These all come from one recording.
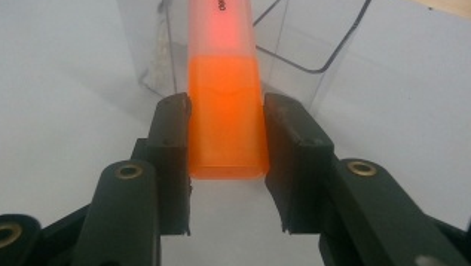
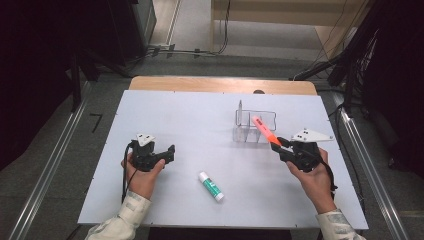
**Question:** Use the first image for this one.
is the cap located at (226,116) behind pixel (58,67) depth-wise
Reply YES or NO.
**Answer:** NO

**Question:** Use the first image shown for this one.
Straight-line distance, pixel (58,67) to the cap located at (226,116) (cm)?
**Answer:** about 20.5cm

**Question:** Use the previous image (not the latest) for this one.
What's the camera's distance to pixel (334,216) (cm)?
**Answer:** about 7.6cm

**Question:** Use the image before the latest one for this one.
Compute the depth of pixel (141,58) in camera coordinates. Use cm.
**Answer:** about 21.3cm

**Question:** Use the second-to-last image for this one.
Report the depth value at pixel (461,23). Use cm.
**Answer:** about 31.3cm

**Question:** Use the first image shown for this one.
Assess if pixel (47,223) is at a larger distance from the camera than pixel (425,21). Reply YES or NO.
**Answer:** NO

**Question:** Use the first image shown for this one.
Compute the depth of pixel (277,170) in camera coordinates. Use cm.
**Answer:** about 9.0cm

